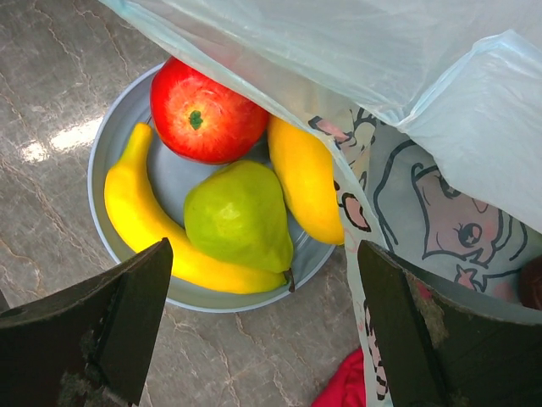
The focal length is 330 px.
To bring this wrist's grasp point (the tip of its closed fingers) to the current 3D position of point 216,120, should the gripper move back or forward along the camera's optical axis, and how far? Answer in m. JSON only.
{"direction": "forward", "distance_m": 0.050}

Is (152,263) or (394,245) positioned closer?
(152,263)

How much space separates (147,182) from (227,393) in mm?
199

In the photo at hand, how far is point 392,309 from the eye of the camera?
11.1 centimetres

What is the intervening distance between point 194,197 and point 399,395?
15.8 cm

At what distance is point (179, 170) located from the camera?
27.1 cm

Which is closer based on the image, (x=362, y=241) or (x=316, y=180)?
(x=362, y=241)

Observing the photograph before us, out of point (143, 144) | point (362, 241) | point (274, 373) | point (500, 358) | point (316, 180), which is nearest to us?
point (500, 358)

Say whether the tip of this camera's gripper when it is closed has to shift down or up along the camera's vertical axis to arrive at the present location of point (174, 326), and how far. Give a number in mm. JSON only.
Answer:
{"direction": "down", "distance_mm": 84}

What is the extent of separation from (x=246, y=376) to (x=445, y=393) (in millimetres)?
251

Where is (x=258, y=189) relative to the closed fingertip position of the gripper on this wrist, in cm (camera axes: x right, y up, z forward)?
(-0.5, 3.0, 6.8)

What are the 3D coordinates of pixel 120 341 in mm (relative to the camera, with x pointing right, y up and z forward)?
(-44, -41, 98)

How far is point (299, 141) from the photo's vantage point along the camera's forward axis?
0.225 m

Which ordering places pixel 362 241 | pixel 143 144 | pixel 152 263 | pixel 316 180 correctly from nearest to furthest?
pixel 152 263, pixel 362 241, pixel 316 180, pixel 143 144

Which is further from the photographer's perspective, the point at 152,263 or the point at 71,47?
the point at 71,47

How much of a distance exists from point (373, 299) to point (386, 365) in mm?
24

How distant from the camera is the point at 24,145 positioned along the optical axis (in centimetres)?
25.7

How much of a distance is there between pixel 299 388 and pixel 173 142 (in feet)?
0.809

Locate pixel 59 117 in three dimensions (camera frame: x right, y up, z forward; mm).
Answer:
(-165, 68, 258)

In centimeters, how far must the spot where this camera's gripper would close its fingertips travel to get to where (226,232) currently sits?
6.4

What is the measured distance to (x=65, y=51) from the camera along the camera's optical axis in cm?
25.5

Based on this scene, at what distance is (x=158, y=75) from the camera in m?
0.204

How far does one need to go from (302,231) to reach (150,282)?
17.4cm

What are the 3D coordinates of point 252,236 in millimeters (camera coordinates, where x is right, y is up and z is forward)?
(-11, -20, 213)

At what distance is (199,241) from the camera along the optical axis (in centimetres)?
21.8

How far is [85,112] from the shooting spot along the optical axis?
260mm

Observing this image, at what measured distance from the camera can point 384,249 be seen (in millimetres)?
131
